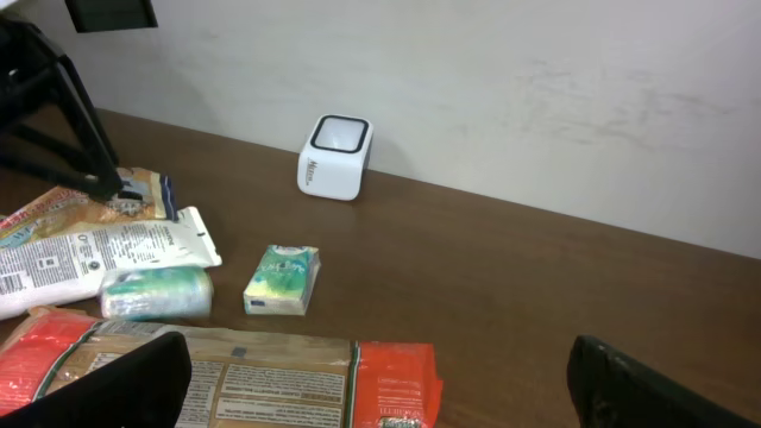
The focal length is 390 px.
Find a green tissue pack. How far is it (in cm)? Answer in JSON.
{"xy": [281, 284], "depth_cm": 33.4}
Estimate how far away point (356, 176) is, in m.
0.53
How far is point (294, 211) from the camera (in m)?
0.52
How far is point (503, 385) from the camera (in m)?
0.30
